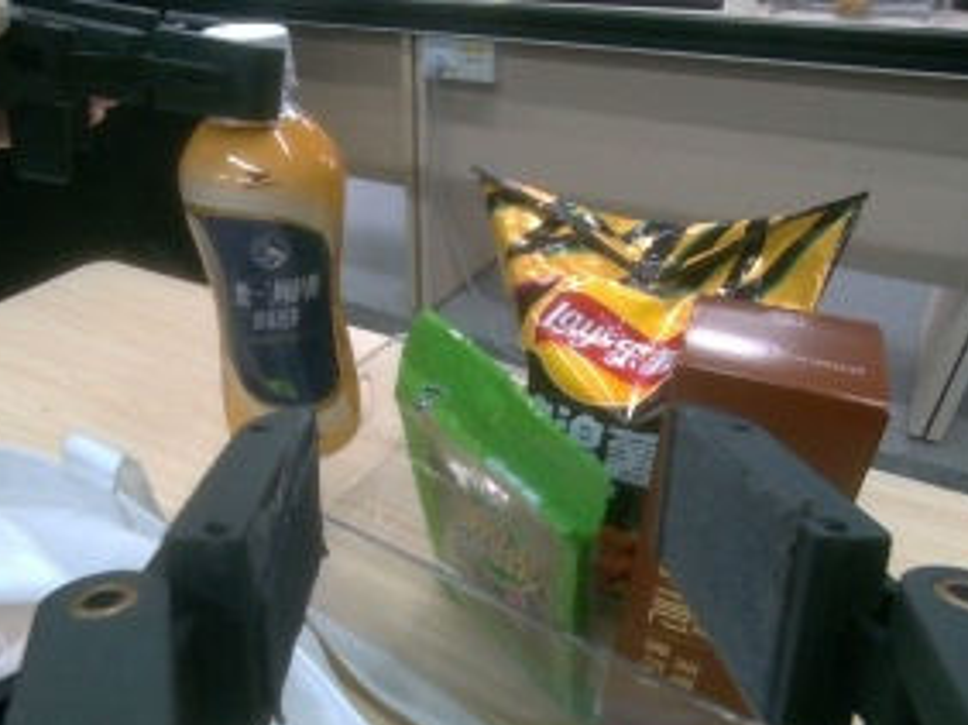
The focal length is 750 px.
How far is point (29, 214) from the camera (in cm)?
138.5
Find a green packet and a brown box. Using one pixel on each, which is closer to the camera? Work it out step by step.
Green packet: at (506, 499), depth ≈ 26.5 cm
Brown box: at (774, 369), depth ≈ 19.3 cm
Depths: 19.3 < 26.5
Closer: brown box
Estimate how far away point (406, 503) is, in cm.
44.1
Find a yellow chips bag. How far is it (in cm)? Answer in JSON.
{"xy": [598, 324], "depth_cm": 29.3}
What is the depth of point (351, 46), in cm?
166.6
